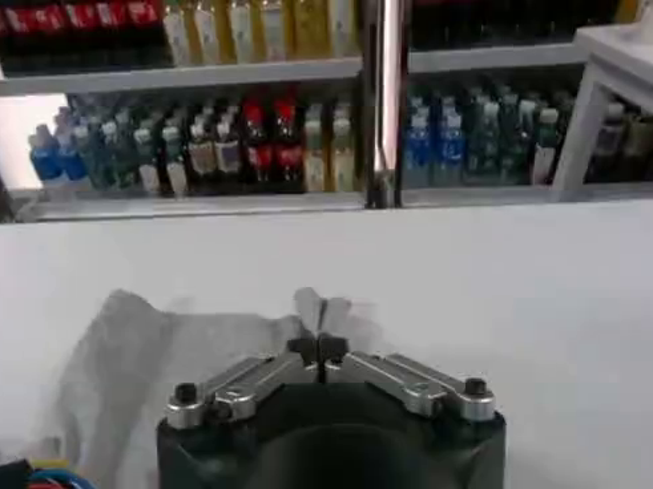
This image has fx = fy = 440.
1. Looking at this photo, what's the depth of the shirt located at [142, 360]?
The shirt located at [142, 360] is at a depth of 8.6 inches.
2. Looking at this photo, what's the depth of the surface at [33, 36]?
The surface at [33, 36] is at a depth of 38.0 inches.
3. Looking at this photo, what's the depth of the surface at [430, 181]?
The surface at [430, 181] is at a depth of 43.9 inches.
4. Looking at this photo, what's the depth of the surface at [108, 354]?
The surface at [108, 354] is at a depth of 8.7 inches.
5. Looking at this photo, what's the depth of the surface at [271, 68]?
The surface at [271, 68] is at a depth of 38.0 inches.
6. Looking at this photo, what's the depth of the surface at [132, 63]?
The surface at [132, 63] is at a depth of 39.3 inches.
